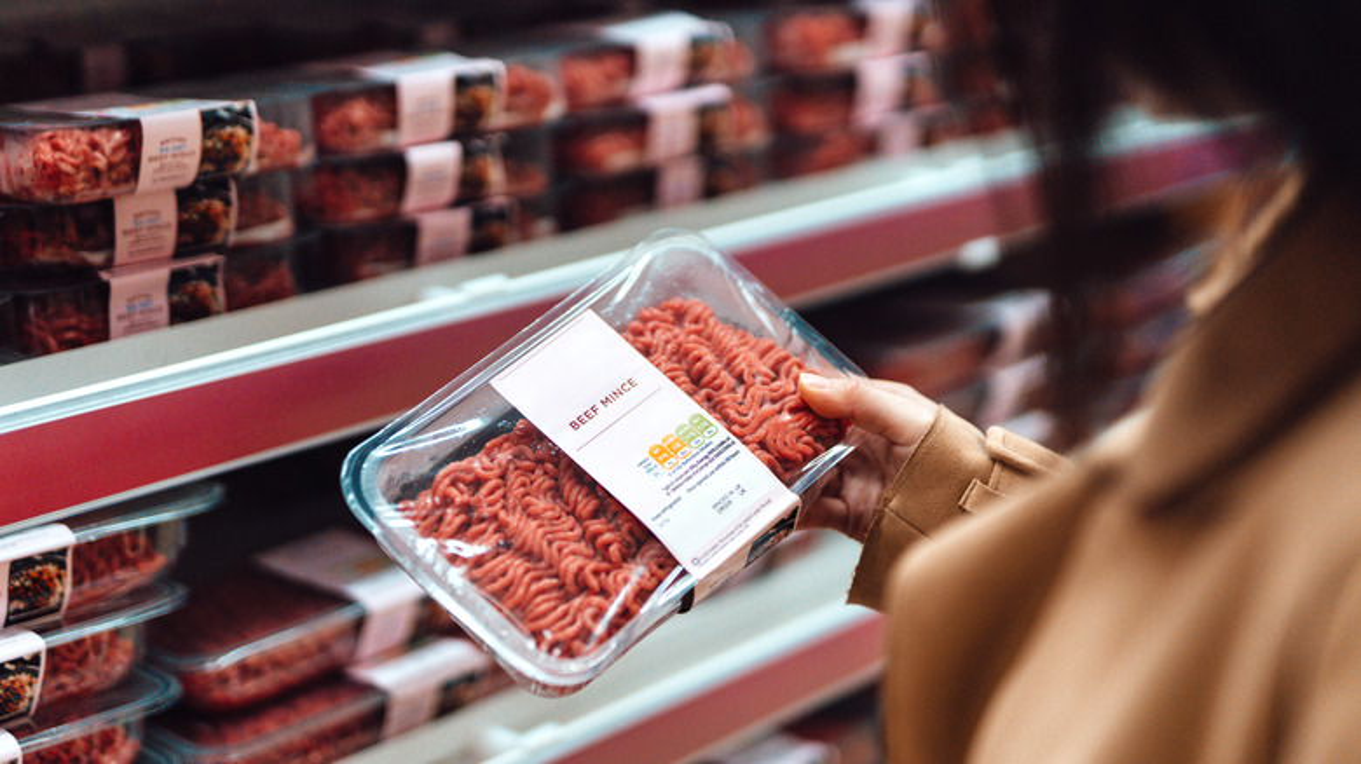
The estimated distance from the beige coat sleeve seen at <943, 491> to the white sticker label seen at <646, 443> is 16.1 centimeters.
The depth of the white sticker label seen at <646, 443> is 92.8 centimeters.
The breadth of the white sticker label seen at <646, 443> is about 5.9 centimeters.
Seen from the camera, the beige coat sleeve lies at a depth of 97.5 centimeters.
